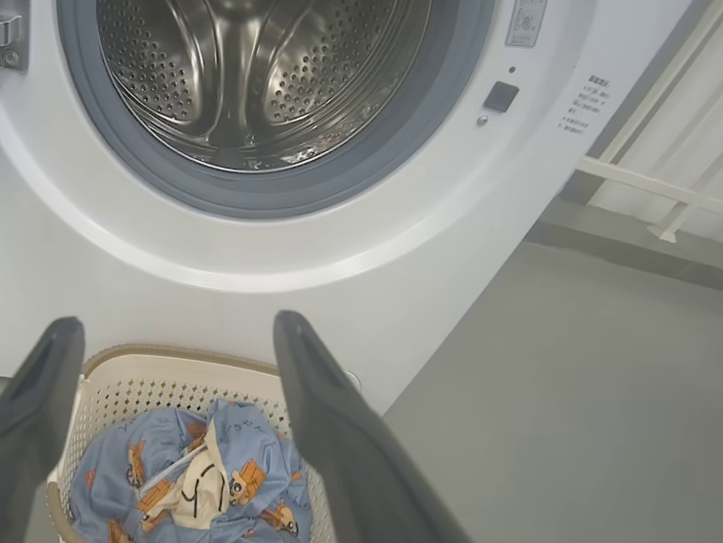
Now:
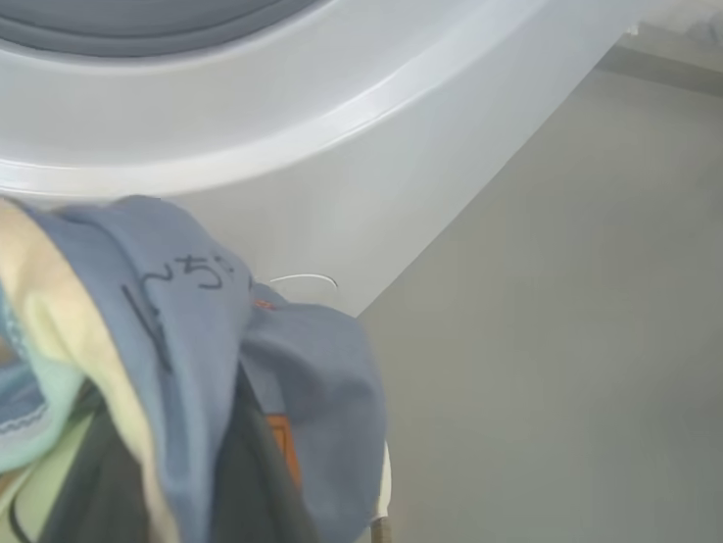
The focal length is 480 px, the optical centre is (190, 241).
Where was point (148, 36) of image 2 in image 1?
[257, 207]
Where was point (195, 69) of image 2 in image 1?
[279, 226]
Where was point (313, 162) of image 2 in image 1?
[346, 289]
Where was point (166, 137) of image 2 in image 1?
[258, 261]
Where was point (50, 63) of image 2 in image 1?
[205, 214]
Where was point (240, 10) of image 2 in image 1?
[306, 200]
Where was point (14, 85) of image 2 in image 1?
[184, 223]
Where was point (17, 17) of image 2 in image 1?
[195, 192]
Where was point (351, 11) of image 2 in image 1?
[367, 206]
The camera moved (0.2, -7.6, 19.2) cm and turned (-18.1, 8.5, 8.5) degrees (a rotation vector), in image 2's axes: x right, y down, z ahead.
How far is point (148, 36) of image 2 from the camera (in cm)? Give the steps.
In image 1: (257, 207)
Lens distortion: small
Corrected for the turn = (257, 207) rotated by (18.1, -8.5, -8.5) degrees = (169, 42)
Disparity in x = 169 - 148 = 21 px
Pixels from centre = 169 - 190 = -21 px
Depth = (focal length · move right - pixels from centre · move ahead) / disparity = (480 · 0.2 - (-21) · 19.2) / 21 = (96 - (-403.2)) / 21 = 499.2 / 21 = 23.8 cm
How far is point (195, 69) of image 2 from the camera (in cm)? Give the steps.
In image 1: (279, 226)
Lens distortion: small
Corrected for the turn = (279, 226) rotated by (18.1, -8.5, -8.5) degrees = (195, 61)
Disparity in y = 61 - 69 = -8 px, too small to triangulate
Depth by eye ≈ 24.9 cm
